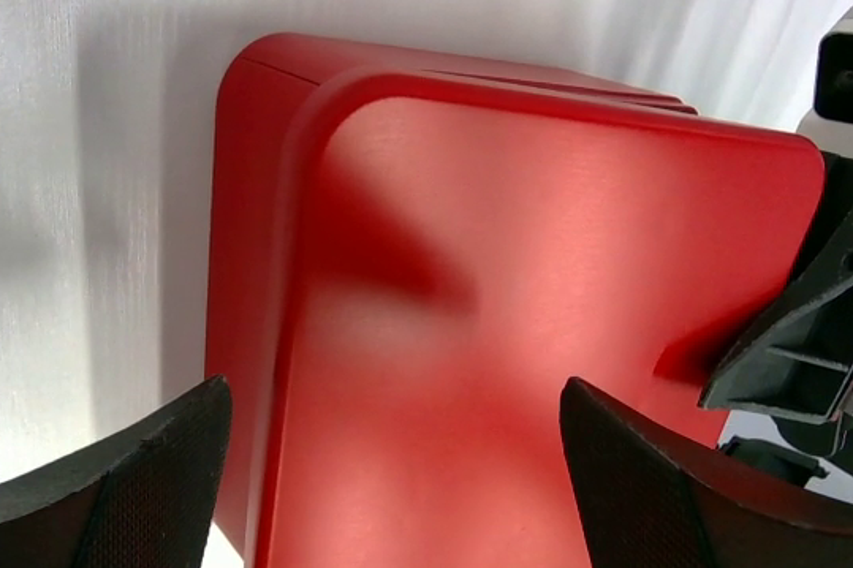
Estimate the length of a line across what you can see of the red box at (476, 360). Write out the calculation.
True span ~ 17.3 cm
Opposite edges: (207, 327), (700, 389)
Span in the image = sqrt((700 - 207)**2 + (389 - 327)**2) = 497 px
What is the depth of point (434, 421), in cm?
17.4
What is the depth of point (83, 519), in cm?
7.5
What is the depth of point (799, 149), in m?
0.191
